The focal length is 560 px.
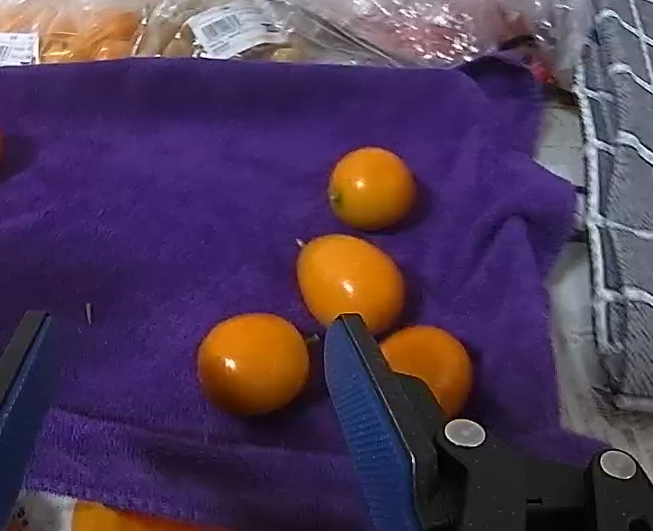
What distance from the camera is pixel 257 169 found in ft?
0.85

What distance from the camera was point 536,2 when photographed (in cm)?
25.9

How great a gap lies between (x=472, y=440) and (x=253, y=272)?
5.57 inches

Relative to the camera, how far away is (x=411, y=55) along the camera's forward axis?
303 mm

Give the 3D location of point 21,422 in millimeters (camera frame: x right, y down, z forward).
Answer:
(-48, 28, 79)

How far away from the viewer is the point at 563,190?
189 mm

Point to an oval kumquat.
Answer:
(350, 283)

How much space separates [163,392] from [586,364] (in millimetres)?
152

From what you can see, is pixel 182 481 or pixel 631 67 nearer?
pixel 182 481

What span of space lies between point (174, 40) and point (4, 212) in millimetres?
148

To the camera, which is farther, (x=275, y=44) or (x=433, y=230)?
(x=275, y=44)

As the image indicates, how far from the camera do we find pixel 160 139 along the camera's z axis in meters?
0.27

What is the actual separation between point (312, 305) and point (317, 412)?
3.7 cm

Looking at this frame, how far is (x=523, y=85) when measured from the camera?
0.27m

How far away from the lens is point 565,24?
0.26 m

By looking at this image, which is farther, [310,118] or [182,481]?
[310,118]

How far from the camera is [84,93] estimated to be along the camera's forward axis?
27.2cm

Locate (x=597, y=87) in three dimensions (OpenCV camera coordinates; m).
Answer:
(0.150, -0.086, 0.261)
